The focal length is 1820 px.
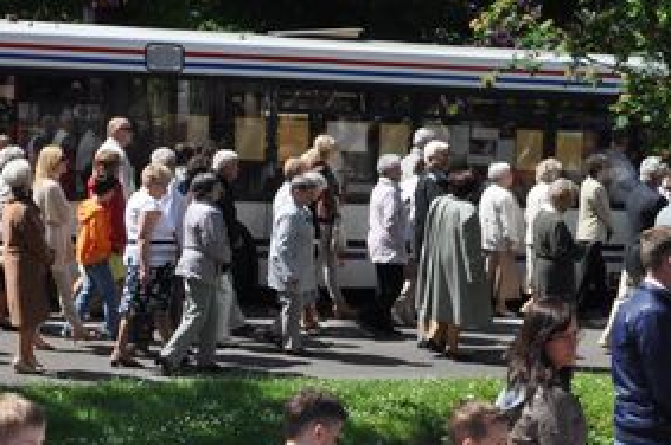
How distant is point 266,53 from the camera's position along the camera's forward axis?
20.6m

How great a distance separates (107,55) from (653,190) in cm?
607

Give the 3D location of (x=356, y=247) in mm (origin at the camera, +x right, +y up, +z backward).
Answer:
(245, -286, -20985)

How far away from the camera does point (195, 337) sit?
15435mm

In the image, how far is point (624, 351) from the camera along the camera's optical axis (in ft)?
27.1

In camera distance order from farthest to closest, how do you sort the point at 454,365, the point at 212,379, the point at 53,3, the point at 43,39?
the point at 53,3 > the point at 43,39 > the point at 454,365 > the point at 212,379

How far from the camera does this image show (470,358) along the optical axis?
1741cm

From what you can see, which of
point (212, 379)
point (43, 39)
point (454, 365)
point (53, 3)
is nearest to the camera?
point (212, 379)

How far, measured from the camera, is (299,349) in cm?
1745

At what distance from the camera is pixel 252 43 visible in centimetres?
2065

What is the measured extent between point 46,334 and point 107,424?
541 cm

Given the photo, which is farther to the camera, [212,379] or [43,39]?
[43,39]

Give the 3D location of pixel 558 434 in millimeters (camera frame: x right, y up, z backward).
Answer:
(906, -864, -7362)

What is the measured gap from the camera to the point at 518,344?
7602mm

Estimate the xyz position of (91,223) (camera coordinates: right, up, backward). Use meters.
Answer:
(-2.16, -0.02, -16.47)

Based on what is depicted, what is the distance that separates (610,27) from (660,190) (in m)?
4.77

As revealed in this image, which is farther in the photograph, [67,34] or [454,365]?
[67,34]

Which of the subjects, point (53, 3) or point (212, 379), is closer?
point (212, 379)

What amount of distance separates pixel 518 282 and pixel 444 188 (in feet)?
6.98

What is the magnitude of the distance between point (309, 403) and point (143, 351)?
10.3 metres

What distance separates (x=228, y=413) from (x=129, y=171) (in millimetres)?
6036

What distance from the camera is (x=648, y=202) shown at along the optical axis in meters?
18.5

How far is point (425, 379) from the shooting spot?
14.8 metres
